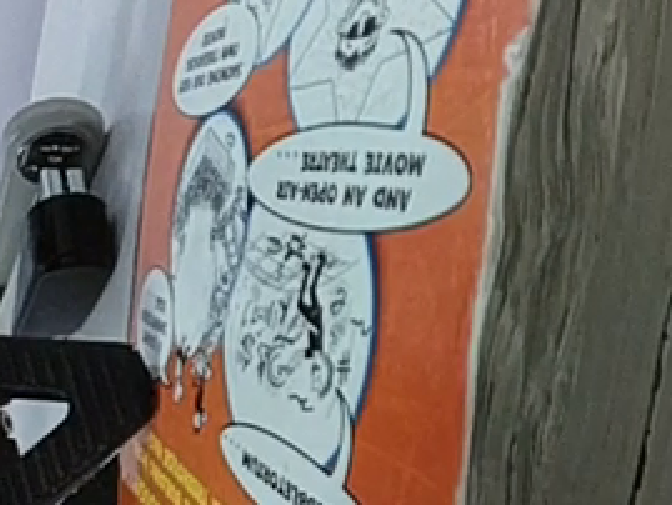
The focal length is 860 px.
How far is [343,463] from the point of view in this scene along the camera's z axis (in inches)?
3.91

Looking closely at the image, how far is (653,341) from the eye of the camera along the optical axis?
83 millimetres

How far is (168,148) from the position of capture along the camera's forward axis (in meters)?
0.165

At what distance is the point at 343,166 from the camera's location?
4.15 inches

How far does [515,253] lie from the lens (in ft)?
0.263

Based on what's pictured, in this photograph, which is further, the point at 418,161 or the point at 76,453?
the point at 76,453

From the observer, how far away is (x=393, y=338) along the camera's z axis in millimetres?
92

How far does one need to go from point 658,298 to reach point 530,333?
0.014m

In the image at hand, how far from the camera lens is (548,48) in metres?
0.079

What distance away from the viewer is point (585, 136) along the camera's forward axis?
0.262 ft

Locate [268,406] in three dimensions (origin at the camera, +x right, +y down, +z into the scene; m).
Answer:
(-0.009, 0.021, 0.118)

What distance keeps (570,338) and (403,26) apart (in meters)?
0.041

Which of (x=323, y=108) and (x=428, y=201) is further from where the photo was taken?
(x=323, y=108)

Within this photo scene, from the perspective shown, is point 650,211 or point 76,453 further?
point 76,453

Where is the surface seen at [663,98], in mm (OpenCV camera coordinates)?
(32, -16, 81)

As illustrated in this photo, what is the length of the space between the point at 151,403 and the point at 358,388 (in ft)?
0.234

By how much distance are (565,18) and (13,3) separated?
18.21 inches

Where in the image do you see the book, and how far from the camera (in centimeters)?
[403, 251], 9.3 centimeters
